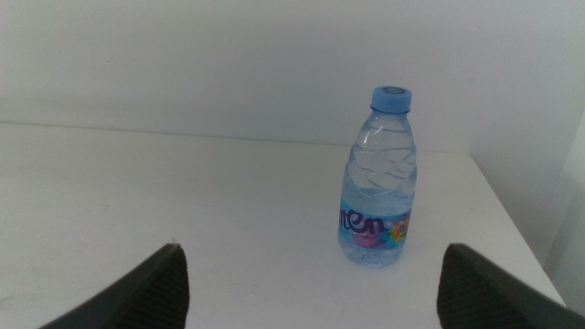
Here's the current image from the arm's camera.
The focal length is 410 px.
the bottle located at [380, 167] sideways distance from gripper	6.6cm right
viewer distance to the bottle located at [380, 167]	34.6cm
